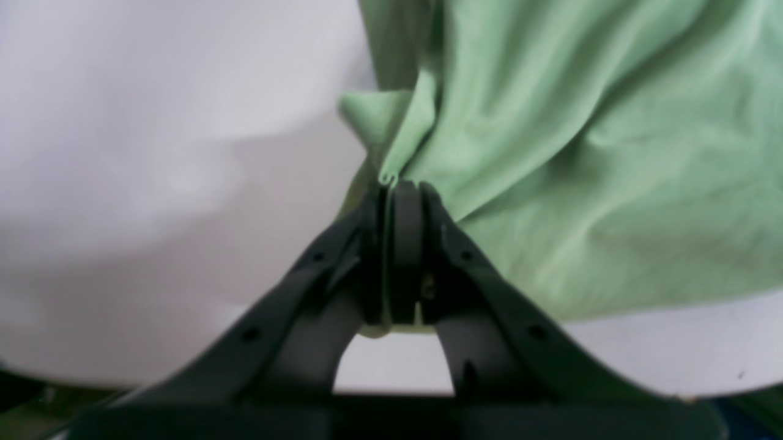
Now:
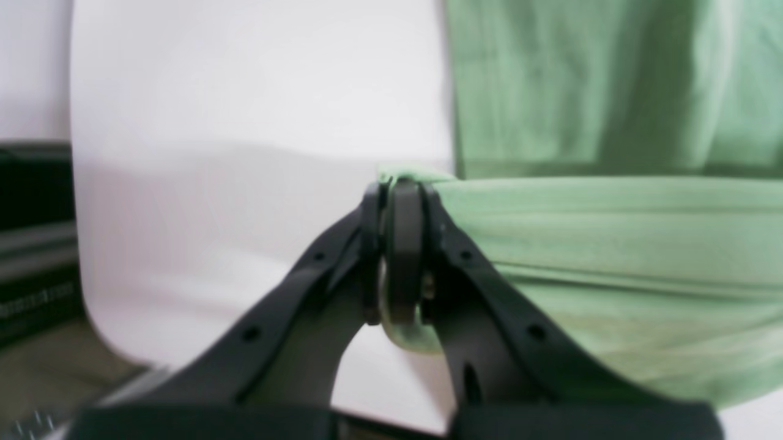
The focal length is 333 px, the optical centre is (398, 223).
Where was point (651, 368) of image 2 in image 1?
[497, 242]
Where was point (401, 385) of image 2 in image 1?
hidden
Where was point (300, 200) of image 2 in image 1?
[163, 158]
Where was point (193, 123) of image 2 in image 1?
[53, 101]
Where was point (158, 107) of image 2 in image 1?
[17, 92]
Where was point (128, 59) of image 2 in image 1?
out of view
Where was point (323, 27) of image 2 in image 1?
out of view
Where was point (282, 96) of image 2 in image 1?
[138, 59]
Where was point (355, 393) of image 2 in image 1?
hidden
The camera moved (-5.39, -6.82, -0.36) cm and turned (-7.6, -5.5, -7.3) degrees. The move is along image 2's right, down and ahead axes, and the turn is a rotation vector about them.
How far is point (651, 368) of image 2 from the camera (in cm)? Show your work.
Same point in image 1: (497, 242)
Lens distortion: small
With the camera's turn undone = (497, 242) rotated by (7.6, 5.5, 7.3) degrees = (532, 213)
Shift in y = 213 - 368 = -155 px
Pixels from centre = 213 - 223 = -10 px
Depth = (focal length * move down - pixels from centre * move ahead) / shift = (333 * (-6.82) - (-10) * (-0.36)) / (-155) = (-2271.06 - 3.6) / (-155) = -2274.66 / (-155) = 14.7 cm
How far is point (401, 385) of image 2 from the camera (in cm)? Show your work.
Same point in image 1: hidden, so can't triangulate
Depth ≈ 20.0 cm
